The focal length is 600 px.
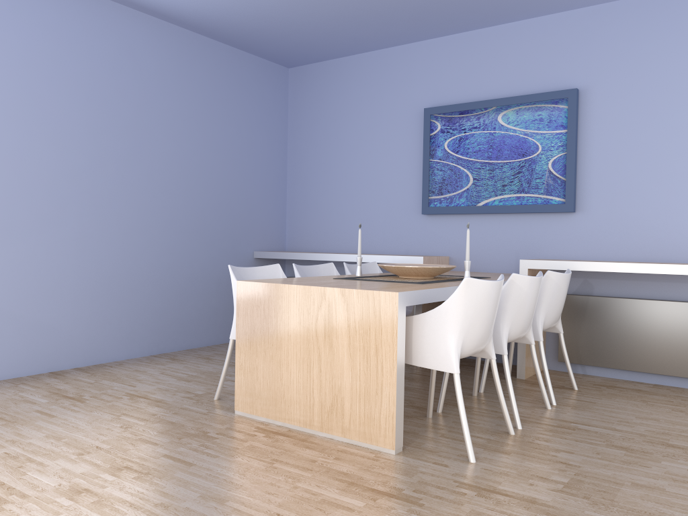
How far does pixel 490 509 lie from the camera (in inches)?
82.6

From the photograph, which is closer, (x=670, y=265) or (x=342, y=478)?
(x=342, y=478)

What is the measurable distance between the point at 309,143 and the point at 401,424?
149 inches

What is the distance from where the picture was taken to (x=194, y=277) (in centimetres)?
513

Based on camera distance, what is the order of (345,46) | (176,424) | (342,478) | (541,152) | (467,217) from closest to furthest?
(342,478)
(176,424)
(541,152)
(467,217)
(345,46)

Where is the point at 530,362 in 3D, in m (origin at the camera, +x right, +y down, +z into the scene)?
(1.34, 0.75, 4.27)

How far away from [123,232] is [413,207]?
2397 millimetres

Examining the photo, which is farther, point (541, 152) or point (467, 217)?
point (467, 217)

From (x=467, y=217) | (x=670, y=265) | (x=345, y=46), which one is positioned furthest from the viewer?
(x=345, y=46)

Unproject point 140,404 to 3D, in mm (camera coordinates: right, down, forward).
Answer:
(-1142, 825, 3349)

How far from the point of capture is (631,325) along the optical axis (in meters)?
4.13

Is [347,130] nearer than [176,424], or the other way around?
[176,424]

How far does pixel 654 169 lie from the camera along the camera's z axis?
4.11 m

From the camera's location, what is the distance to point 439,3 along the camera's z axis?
4.34 meters

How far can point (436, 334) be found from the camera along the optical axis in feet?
8.78

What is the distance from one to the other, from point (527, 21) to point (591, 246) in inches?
71.4

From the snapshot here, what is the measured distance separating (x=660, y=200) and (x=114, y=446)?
12.2 feet

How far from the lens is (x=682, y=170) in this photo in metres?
4.01

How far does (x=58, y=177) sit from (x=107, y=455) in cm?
232

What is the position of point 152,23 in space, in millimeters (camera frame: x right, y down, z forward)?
(-1513, -1858, 4715)

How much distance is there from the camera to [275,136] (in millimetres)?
5902

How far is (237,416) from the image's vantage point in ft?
10.3

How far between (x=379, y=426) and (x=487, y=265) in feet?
8.12
